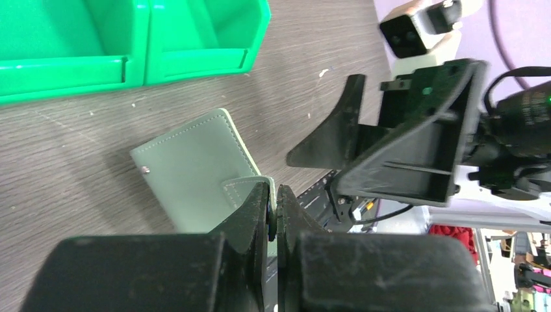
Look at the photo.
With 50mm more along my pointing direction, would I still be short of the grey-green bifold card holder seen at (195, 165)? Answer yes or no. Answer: No
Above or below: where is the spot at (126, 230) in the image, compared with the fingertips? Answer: The spot at (126, 230) appears below the fingertips in the image.
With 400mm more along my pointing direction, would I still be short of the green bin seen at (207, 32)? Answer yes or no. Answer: No
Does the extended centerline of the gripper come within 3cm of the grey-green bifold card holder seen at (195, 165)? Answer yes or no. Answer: No
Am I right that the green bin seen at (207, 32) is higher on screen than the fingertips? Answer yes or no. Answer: Yes.
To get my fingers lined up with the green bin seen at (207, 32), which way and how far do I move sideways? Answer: It's 2.8in to the left.
